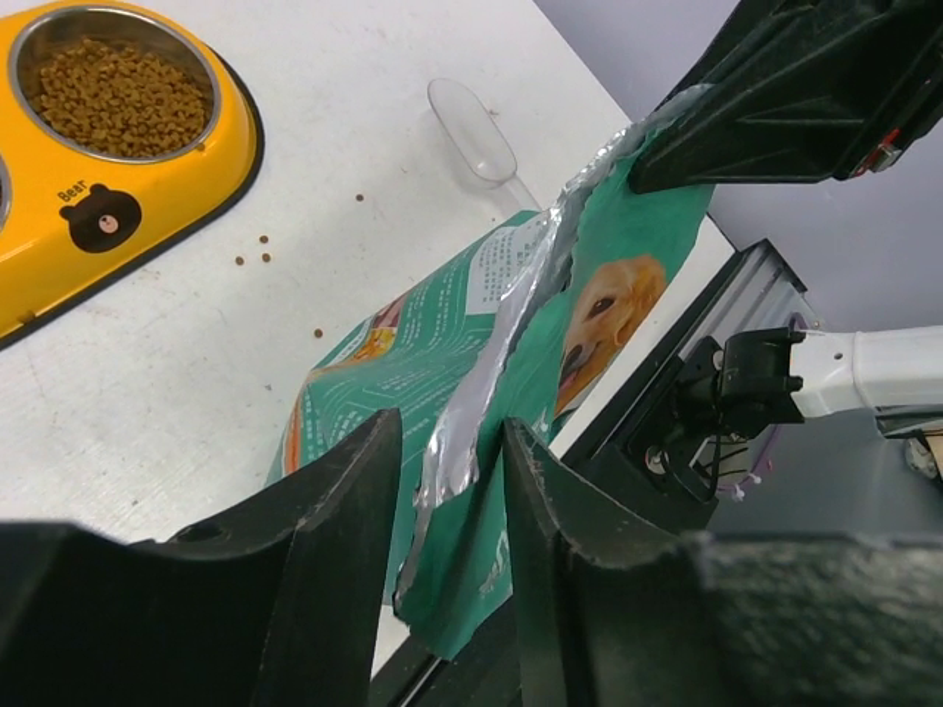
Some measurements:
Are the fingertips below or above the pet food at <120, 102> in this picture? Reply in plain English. In the picture, the fingertips are below the pet food at <120, 102>.
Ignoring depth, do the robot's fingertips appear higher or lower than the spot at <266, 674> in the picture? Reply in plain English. In the picture, the robot's fingertips appear higher than the spot at <266, 674>.
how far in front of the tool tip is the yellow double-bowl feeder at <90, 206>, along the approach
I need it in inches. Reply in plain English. In the gripper's forward direction, the gap from the tips to the yellow double-bowl feeder at <90, 206> measures 10.0 inches.
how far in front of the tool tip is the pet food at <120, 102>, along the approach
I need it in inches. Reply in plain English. In the gripper's forward direction, the gap from the tips to the pet food at <120, 102> measures 13.5 inches.
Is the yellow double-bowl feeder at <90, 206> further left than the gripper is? Yes.
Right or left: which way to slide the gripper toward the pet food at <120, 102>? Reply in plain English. For alignment with the pet food at <120, 102>, the direction of travel is left.
